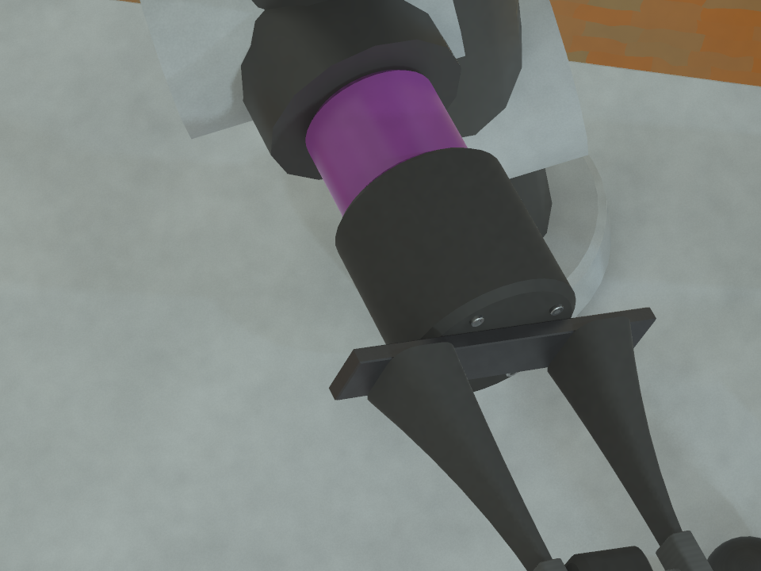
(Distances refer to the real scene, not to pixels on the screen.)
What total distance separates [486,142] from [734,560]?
21.8 cm

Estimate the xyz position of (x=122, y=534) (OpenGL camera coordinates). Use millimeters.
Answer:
(-127, -123, -1177)

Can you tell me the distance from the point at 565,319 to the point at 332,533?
360 mm

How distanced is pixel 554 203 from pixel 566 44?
0.944m

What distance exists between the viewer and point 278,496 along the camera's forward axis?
1.174m

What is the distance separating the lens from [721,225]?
1208 mm

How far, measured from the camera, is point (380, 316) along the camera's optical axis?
2.688 feet

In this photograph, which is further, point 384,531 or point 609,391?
point 384,531

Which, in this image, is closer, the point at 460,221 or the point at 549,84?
the point at 460,221

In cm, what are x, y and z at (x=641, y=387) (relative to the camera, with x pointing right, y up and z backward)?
(12.8, -5.0, -117.0)

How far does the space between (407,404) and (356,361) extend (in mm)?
24

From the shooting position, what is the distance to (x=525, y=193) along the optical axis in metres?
1.137

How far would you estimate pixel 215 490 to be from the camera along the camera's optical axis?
118.1 centimetres

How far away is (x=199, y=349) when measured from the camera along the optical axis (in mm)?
1223

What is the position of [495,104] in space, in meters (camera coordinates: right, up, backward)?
(0.050, 0.079, -1.040)

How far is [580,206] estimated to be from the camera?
1.186 m

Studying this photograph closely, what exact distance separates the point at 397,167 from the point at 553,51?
247mm

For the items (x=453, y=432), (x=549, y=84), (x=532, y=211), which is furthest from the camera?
(x=532, y=211)

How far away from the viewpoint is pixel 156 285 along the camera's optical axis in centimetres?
124.6

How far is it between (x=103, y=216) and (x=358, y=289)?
0.462 metres

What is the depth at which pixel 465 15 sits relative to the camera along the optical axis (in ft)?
3.040

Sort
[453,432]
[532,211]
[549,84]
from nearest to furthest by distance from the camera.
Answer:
[453,432] < [549,84] < [532,211]

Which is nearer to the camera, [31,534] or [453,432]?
[453,432]
